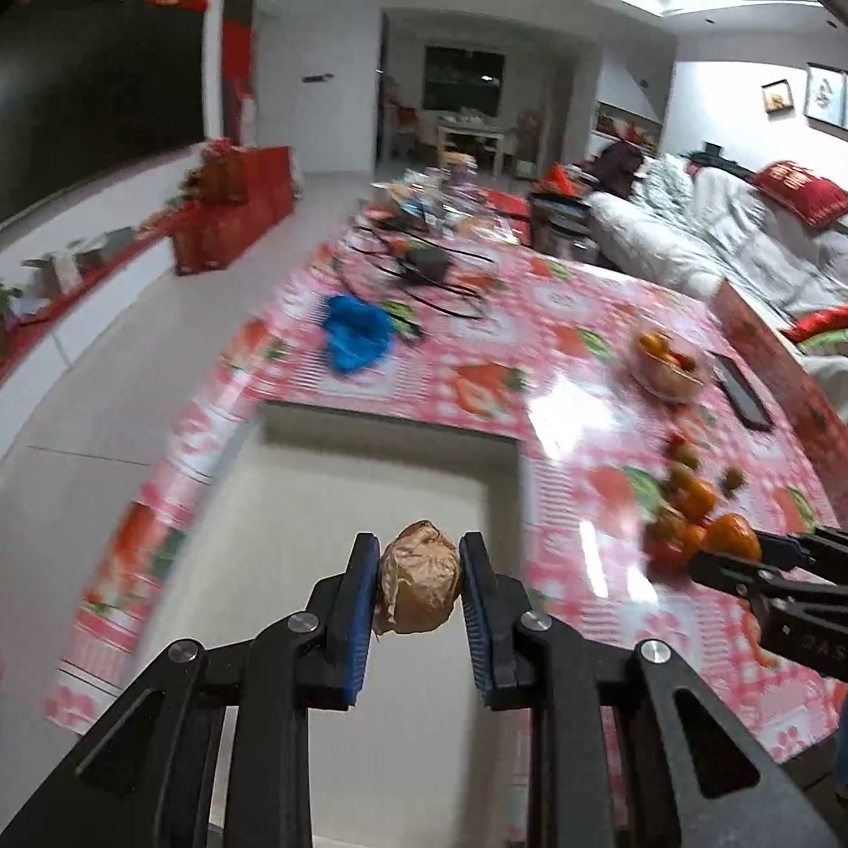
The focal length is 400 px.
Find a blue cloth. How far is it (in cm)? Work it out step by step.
Position in the image: (359, 328)
Edges: (326, 337), (391, 325)
Size in pixels = sqrt((391 - 326)^2 + (337 - 325)^2) = 66 px
Actual size ≈ 6.9 cm
Distance from the camera = focal length * actual size / size in pixels = 400 * 6.9 / 66 = 41.8 cm
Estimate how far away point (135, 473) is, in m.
0.909
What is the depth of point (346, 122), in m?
3.212
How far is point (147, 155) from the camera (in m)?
1.394
